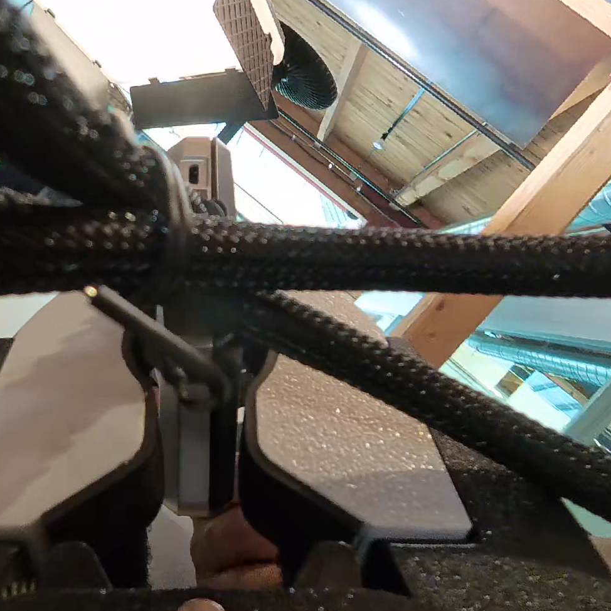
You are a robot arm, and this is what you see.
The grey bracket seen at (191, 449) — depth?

Maybe 0.1 meters.

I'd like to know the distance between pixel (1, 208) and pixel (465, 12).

Approximately 2.5 meters.

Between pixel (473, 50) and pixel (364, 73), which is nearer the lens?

Pixel (473, 50).

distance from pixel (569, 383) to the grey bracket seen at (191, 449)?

Roughly 5.5 meters.

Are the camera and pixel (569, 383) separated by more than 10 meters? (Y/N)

N

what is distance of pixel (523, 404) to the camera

5.2 meters.

